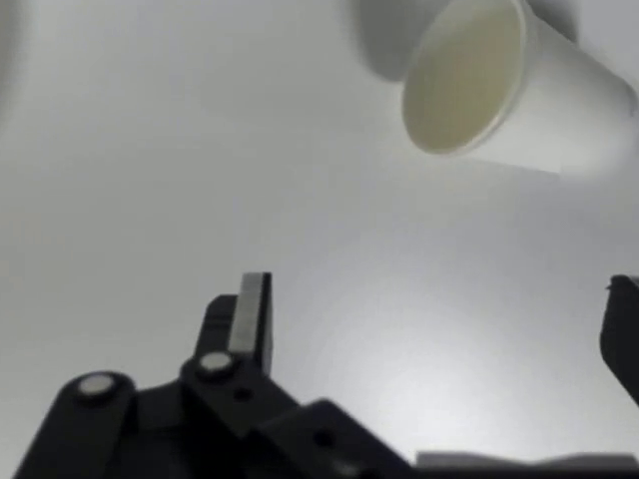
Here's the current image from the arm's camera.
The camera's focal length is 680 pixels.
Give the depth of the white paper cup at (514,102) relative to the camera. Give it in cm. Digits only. 28.3
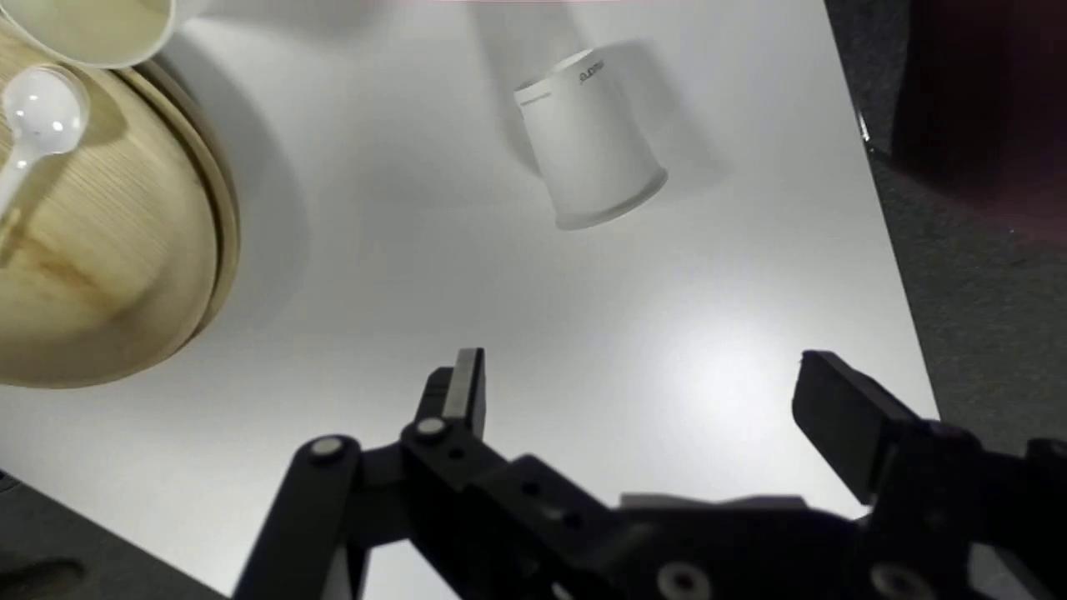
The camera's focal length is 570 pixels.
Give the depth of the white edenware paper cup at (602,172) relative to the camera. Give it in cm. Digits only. 33.4
